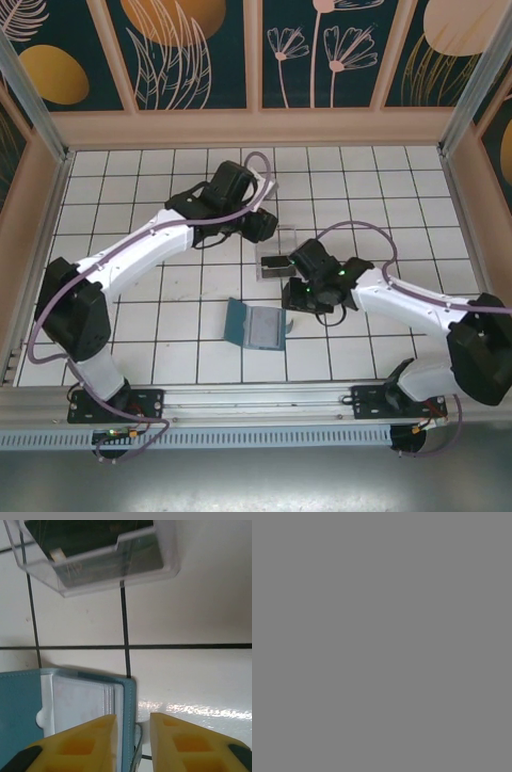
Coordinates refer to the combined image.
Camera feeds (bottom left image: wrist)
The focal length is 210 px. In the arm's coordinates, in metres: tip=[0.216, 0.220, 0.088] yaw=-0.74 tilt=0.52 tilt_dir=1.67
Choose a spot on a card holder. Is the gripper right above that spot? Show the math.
Card holder: pixel (6, 721)
Where the gripper would land: (171, 679)
Offset right in the picture: about -0.144 m
Offset up in the picture: about -0.044 m
Picture right, in the arm's axes = (cos(yaw), sin(yaw)) = (cos(-0.74), sin(-0.74)) = (0.738, -0.674)
Picture up, in the arm's axes = (-sin(yaw), cos(yaw)) = (0.674, 0.738)
Move = offset right * picture right + offset up * picture up = -0.144 * (0.738, -0.674) + (-0.044) * (0.674, 0.738) = (-0.136, 0.065) m
Goal = tip + move = (0.216, 0.220) + (-0.136, 0.065) = (0.080, 0.285) m
Length of the move = sqrt((-0.136)^2 + 0.065^2) = 0.151 m
Lined up (within 0.02 m)? 0.151 >= 0.02, so no
